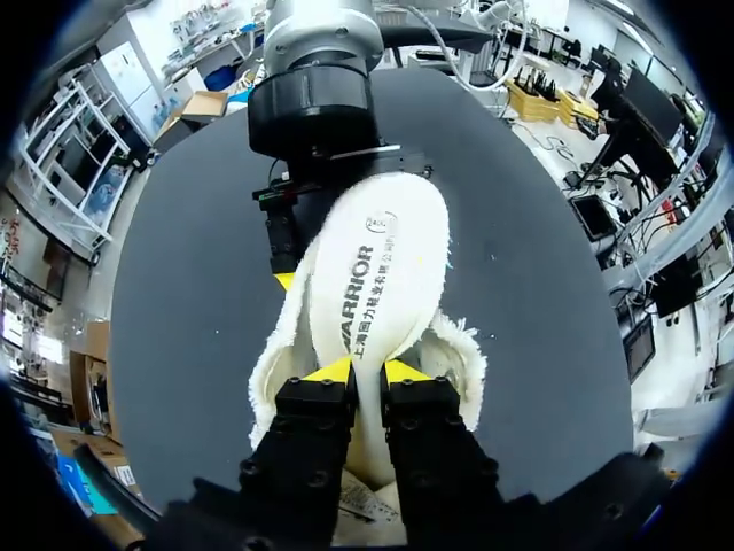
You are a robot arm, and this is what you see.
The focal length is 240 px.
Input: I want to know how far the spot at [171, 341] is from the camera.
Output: 19.4 cm
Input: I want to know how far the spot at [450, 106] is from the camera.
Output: 29.8 cm
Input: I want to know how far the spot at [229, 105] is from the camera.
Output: 76.8 cm
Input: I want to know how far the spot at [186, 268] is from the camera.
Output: 22.8 cm
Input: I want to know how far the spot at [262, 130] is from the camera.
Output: 8.7 cm
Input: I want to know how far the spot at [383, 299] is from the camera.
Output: 10.3 cm
